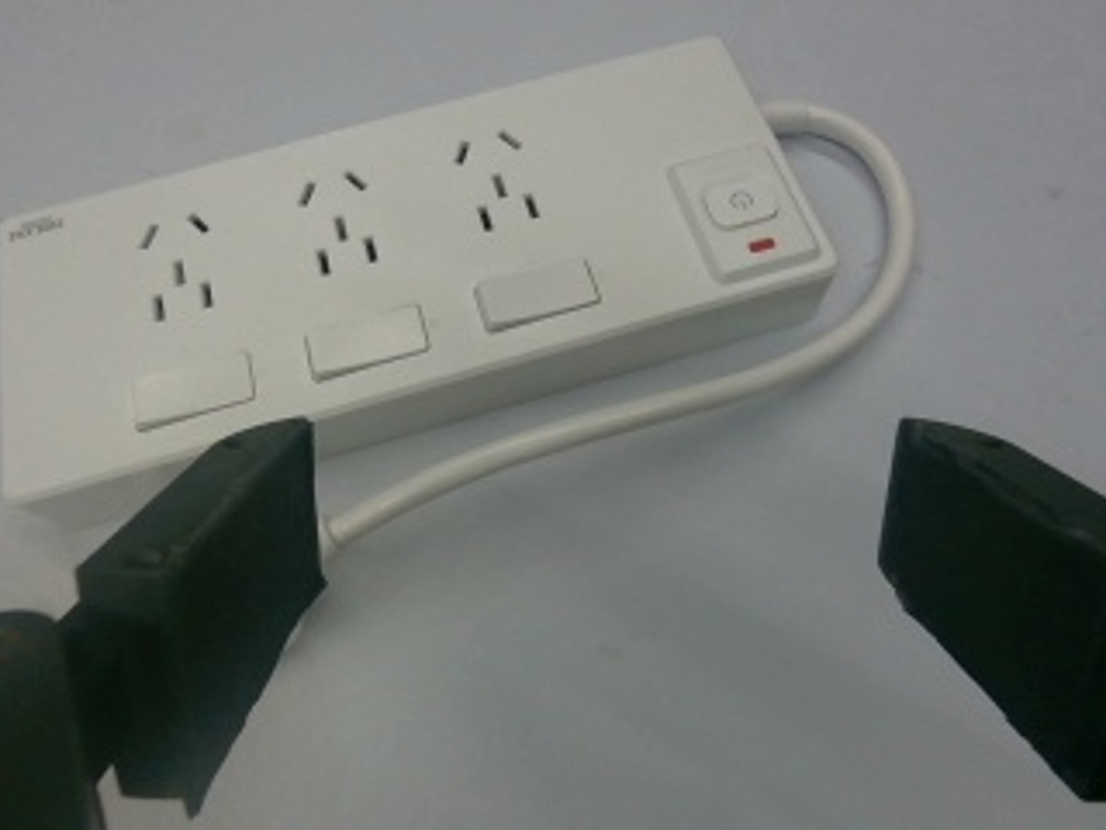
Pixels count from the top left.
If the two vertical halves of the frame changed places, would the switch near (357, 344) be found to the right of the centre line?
yes
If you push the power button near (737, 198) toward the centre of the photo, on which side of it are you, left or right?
right
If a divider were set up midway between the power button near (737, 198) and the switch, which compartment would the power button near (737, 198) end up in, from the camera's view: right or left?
right
